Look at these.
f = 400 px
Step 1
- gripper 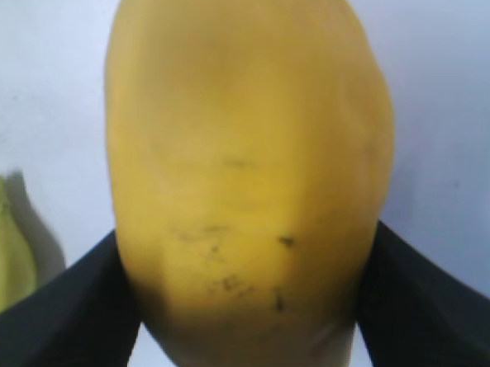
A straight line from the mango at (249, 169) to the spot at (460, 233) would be 92 mm long.
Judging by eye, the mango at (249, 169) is 69 mm from the camera.
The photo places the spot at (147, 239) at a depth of 77 mm.
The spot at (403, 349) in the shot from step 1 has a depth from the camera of 83 mm.
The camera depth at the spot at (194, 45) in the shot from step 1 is 67 mm.
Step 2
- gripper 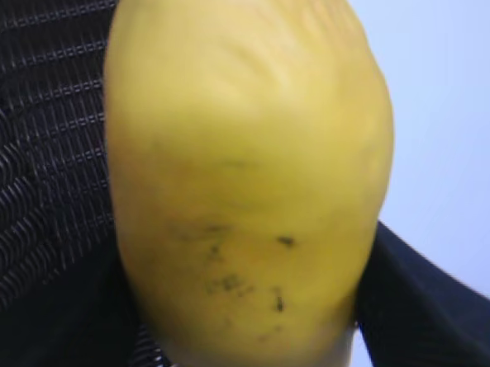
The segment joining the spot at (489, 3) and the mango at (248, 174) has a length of 316 mm.
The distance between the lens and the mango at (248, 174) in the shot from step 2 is 75 mm.
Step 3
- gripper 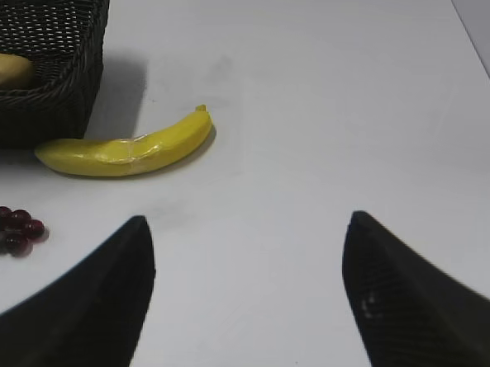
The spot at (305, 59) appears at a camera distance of 519 mm.
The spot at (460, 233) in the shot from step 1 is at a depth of 128 mm.
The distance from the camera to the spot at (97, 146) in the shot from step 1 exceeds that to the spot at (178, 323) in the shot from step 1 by 41 mm.
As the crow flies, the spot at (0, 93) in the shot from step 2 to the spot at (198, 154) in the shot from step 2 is 215 mm.
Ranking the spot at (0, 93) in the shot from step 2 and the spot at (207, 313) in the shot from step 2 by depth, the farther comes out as the spot at (0, 93) in the shot from step 2.
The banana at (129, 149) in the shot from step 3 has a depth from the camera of 401 mm.
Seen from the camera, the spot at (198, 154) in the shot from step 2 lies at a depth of 74 mm.
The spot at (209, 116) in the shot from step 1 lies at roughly 67 mm from the camera.
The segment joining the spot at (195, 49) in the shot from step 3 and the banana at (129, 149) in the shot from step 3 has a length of 203 mm.
